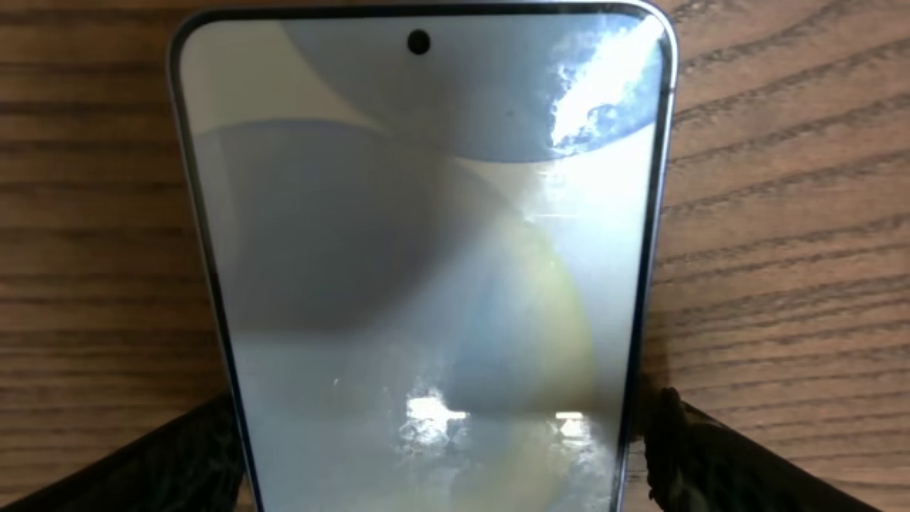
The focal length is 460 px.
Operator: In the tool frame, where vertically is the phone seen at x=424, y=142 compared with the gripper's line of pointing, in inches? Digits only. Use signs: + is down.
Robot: -2.2
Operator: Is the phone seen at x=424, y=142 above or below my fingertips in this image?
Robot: above
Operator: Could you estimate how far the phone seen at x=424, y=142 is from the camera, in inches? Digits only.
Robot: 2.8
